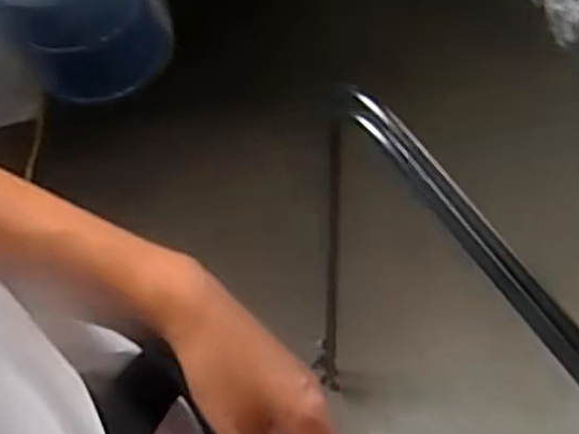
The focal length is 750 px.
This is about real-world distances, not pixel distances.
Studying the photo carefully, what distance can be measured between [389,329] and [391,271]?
0.386ft

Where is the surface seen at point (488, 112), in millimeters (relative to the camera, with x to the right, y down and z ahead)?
(427, -225, 1584)

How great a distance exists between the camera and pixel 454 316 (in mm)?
1336

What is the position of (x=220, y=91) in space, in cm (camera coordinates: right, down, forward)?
(-15.3, -28.1, 167.2)

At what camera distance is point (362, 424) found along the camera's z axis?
129.5 cm

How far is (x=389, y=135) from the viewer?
0.428m

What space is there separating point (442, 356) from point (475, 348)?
5.9 centimetres

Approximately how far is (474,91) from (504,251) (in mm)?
1260

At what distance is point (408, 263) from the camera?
141.6 centimetres

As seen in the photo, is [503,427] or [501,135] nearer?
[503,427]

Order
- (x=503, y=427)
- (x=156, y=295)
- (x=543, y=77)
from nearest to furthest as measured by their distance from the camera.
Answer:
(x=156, y=295) → (x=503, y=427) → (x=543, y=77)

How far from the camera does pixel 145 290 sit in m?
0.361

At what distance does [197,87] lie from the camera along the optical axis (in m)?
1.671

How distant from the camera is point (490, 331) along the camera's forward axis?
4.262 ft

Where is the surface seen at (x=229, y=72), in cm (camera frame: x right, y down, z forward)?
(-13.5, -32.6, 167.5)

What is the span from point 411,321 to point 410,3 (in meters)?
0.714

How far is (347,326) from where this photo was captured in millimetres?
1400

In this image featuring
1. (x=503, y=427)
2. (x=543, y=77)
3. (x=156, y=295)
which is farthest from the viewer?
(x=543, y=77)

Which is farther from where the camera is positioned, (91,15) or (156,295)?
(91,15)

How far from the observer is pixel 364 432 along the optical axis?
129.1 cm

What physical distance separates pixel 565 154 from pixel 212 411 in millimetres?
1339

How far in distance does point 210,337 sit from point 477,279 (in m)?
1.053
